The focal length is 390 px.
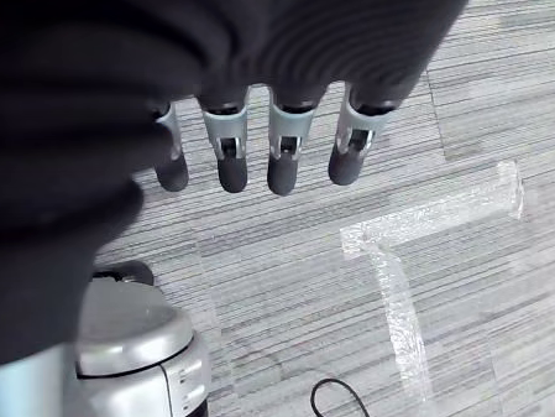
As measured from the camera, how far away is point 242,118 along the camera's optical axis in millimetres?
136

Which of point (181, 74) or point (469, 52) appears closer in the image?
point (181, 74)

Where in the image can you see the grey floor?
(457,253)

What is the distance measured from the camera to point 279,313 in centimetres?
60.3

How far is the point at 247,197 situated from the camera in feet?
1.976

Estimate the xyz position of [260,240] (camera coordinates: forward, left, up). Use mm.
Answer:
(604, 28, -50)

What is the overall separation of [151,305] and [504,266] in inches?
27.57

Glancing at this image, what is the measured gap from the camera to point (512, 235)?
78.0cm

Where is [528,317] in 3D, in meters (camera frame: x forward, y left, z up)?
(0.781, -0.472, -0.207)

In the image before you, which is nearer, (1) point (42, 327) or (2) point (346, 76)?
(1) point (42, 327)

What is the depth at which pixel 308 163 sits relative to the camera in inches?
25.46

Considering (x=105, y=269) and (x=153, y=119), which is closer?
(x=153, y=119)

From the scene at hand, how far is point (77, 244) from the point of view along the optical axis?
0.063 m

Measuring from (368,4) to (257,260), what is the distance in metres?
0.544

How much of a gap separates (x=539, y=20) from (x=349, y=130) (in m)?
0.924

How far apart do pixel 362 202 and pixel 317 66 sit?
0.608m

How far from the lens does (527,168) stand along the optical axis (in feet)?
2.639

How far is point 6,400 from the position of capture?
0.067 meters
